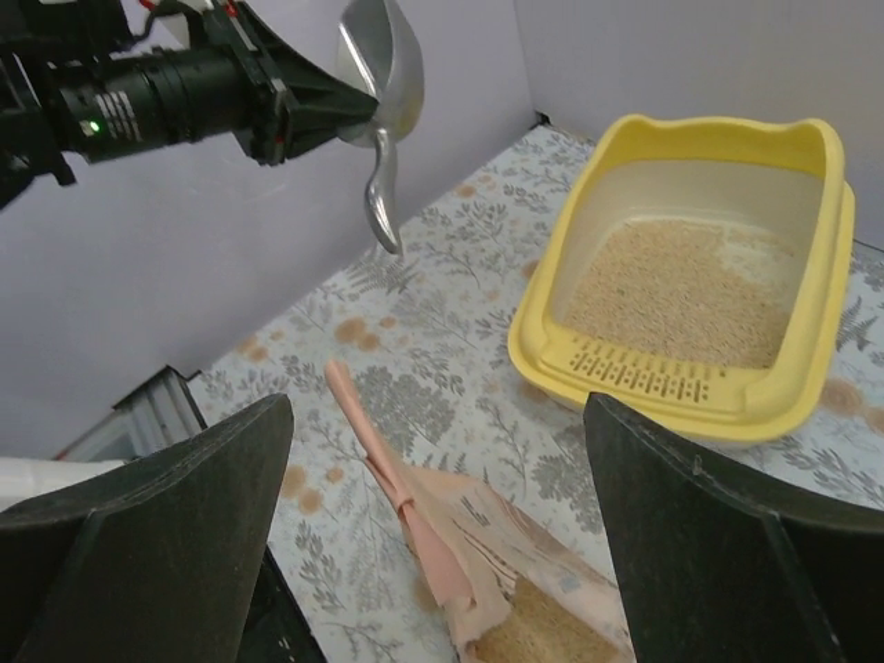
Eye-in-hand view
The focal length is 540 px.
### How far am I from the silver metal scoop, measured at the fingertips, in mm?
336

